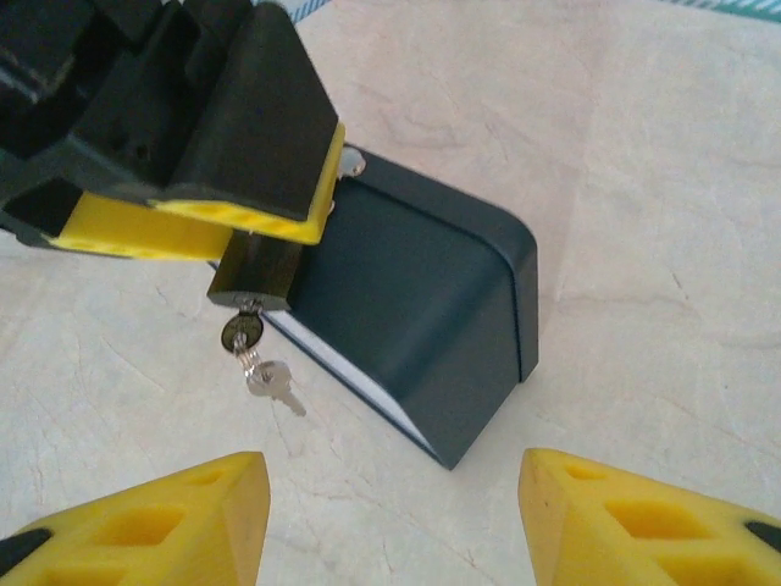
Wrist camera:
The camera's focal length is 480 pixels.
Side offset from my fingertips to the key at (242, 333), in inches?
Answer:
Left by 2.0 in.
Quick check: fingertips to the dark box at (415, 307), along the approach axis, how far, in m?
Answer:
Approx. 0.075 m.
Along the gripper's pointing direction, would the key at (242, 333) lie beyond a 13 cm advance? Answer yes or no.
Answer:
No.
